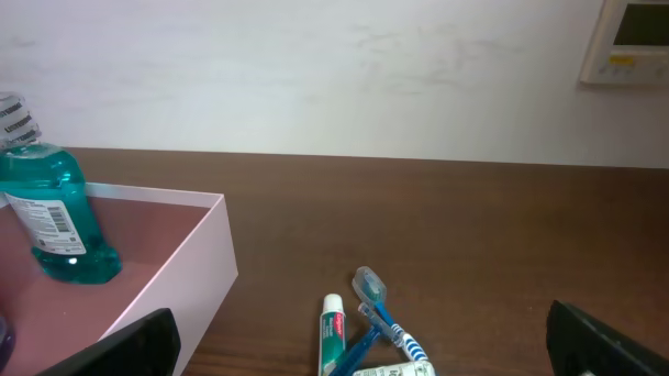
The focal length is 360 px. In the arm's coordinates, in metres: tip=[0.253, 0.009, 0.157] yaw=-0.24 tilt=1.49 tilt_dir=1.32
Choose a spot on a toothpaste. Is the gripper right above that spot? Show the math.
Toothpaste: at (333, 340)
Spot straight below the gripper: below the image
Offset right in the image ≈ -0.007 m
Offset up in the image ≈ 0.115 m
Image right, in the arm's axes = (cos(yaw), sin(yaw)) = (cos(-0.24), sin(-0.24)) = (0.971, -0.238)
Image up, in the arm's axes = (-sin(yaw), cos(yaw)) = (0.238, 0.971)
Move = offset right × image right + offset up × image up = -0.007 × (0.971, -0.238) + 0.115 × (0.238, 0.971) = (0.021, 0.113) m
New position = tip + move = (0.253, 0.009) + (0.021, 0.113) = (0.274, 0.122) m
Length of the move = √(0.021² + 0.113²) = 0.115 m
Lined up (within 0.02 m)? 0.115 ≥ 0.02, so no
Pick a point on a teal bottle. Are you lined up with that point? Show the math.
Teal bottle: at (42, 181)
Spot straight below the gripper: below the image
Offset right in the image ≈ -0.240 m
Offset up in the image ≈ 0.181 m
Image right, in the arm's axes = (cos(yaw), sin(yaw)) = (cos(-0.24), sin(-0.24)) = (0.971, -0.238)
Image up, in the arm's axes = (-sin(yaw), cos(yaw)) = (0.238, 0.971)
Move = offset right × image right + offset up × image up = -0.240 × (0.971, -0.238) + 0.181 × (0.238, 0.971) = (-0.190, 0.233) m
New position = tip + move = (0.253, 0.009) + (-0.190, 0.233) = (0.063, 0.242) m
Length of the move = √((-0.190)² + 0.233²) = 0.301 m
Lined up (within 0.02 m)? 0.301 ≥ 0.02, so no
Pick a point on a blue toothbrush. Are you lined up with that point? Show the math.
Blue toothbrush: at (369, 287)
Spot straight below the gripper: below the image
Offset right in the image ≈ 0.023 m
Offset up in the image ≈ 0.172 m
Image right, in the arm's axes = (cos(yaw), sin(yaw)) = (cos(-0.24), sin(-0.24)) = (0.971, -0.238)
Image up, in the arm's axes = (-sin(yaw), cos(yaw)) = (0.238, 0.971)
Move = offset right × image right + offset up × image up = 0.023 × (0.971, -0.238) + 0.172 × (0.238, 0.971) = (0.063, 0.162) m
New position = tip + move = (0.253, 0.009) + (0.063, 0.162) = (0.316, 0.171) m
Length of the move = √(0.063² + 0.162²) = 0.174 m
Lined up (within 0.02 m)? 0.174 ≥ 0.02, so no
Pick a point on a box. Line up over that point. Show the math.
Box: at (165, 225)
Spot straight below the gripper: below the image
Offset right in the image ≈ -0.170 m
Offset up in the image ≈ 0.213 m
Image right, in the arm's axes = (cos(yaw), sin(yaw)) = (cos(-0.24), sin(-0.24)) = (0.971, -0.238)
Image up, in the arm's axes = (-sin(yaw), cos(yaw)) = (0.238, 0.971)
Move = offset right × image right + offset up × image up = -0.170 × (0.971, -0.238) + 0.213 × (0.238, 0.971) = (-0.114, 0.247) m
New position = tip + move = (0.253, 0.009) + (-0.114, 0.247) = (0.139, 0.256) m
Length of the move = √((-0.114)² + 0.247²) = 0.272 m
Lined up before the move (within 0.02 m)? 0.272 ≥ 0.02, so no
